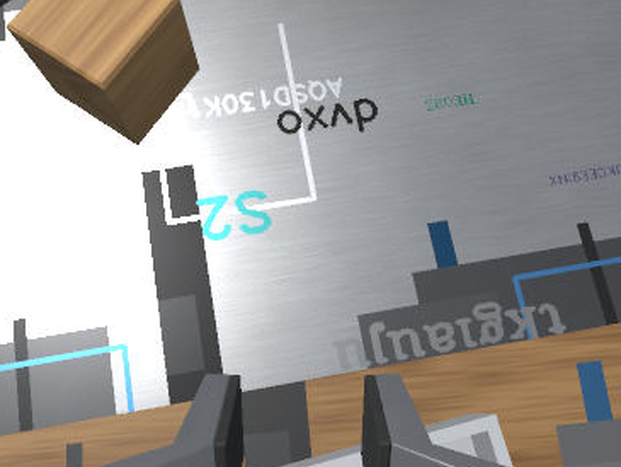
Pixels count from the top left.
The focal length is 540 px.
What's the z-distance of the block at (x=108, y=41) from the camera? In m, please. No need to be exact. 0.16 m
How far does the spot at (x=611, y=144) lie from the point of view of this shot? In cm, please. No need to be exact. 20 cm
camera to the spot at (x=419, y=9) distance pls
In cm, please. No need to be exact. 22 cm
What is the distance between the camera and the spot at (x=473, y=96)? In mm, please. 205 mm
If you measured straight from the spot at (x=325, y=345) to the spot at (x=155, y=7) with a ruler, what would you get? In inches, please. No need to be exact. 5 in
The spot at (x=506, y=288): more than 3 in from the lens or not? yep
